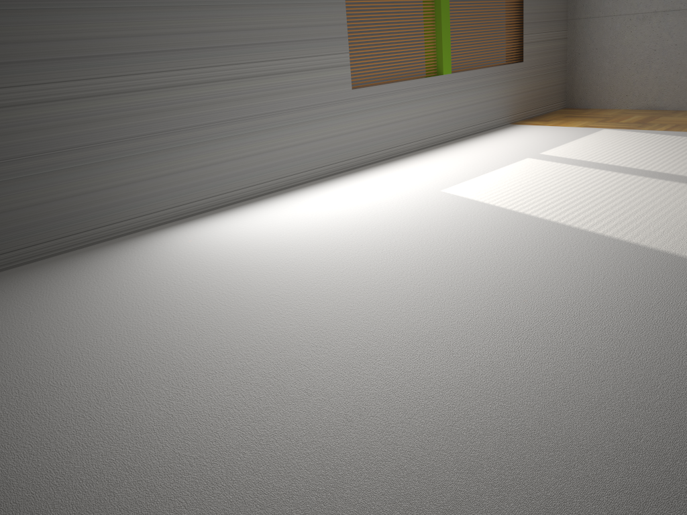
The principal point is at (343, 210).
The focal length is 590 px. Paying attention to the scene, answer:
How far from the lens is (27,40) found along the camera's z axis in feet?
10.4

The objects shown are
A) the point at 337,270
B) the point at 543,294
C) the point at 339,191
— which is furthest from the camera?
the point at 339,191

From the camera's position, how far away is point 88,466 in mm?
1611

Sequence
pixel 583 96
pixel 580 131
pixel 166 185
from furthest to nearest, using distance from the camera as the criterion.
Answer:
1. pixel 583 96
2. pixel 580 131
3. pixel 166 185

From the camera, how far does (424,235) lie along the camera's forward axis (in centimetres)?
324

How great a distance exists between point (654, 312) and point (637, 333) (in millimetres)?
191

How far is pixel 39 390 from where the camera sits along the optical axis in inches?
79.1

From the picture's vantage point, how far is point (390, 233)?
333 cm

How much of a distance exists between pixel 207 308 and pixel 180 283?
0.38m

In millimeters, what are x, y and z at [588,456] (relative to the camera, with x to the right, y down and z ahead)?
(615, 620, 1492)

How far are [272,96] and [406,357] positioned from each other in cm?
277

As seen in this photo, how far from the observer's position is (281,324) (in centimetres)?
234

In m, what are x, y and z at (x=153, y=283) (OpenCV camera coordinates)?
(-0.92, 0.36, 2.88)

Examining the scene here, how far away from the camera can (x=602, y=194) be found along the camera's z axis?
372 cm

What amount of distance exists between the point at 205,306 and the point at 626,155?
12.0 ft

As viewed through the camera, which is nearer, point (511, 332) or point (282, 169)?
point (511, 332)

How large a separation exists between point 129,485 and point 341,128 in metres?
3.66

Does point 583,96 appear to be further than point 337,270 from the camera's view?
Yes

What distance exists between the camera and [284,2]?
4297 mm

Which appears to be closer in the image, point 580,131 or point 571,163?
point 571,163

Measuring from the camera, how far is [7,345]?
236 centimetres

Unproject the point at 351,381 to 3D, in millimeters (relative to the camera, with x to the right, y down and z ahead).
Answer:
(25, 551, 1909)

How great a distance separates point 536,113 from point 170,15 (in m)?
4.83
